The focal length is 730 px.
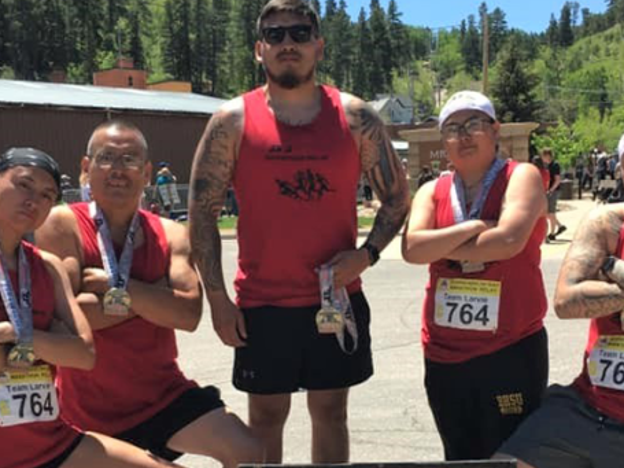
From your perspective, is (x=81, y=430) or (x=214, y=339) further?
(x=214, y=339)

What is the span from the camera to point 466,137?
3193 millimetres

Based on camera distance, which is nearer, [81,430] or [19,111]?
[81,430]

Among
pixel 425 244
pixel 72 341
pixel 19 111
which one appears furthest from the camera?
pixel 19 111

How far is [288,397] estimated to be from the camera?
3326mm

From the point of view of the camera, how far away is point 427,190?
3434mm

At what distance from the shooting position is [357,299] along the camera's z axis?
3395mm

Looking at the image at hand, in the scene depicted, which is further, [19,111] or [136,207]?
[19,111]

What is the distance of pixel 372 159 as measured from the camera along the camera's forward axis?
3465mm

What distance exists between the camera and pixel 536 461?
274cm

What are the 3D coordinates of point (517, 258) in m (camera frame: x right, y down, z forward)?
(0.90, 0.11, 3.16)

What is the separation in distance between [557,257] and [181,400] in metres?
12.4

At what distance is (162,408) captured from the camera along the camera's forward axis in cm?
310

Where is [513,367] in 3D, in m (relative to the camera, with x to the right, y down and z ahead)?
(0.85, 0.56, 3.06)

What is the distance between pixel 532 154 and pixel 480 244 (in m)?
34.9

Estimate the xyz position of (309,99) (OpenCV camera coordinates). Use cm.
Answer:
(-1, -61, 332)

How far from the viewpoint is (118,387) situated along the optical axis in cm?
308

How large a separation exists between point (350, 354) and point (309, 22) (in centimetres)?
150

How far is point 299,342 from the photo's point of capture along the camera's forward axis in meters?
3.25

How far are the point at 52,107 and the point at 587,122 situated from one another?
52.3 meters

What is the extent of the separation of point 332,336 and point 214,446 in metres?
0.70

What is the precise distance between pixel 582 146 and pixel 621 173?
48.5m

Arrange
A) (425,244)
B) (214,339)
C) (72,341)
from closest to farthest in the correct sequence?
(72,341) < (425,244) < (214,339)
